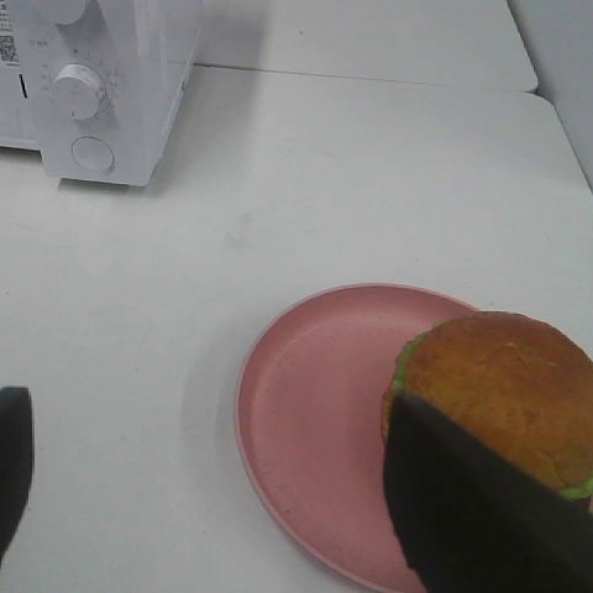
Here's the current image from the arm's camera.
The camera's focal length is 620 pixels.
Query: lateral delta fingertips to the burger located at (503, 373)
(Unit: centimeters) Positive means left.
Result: -14.3
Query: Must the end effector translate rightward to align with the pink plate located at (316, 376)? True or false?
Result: True
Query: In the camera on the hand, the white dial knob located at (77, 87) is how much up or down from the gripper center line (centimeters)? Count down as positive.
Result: -3.9
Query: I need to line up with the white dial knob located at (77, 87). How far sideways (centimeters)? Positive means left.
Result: 9.4
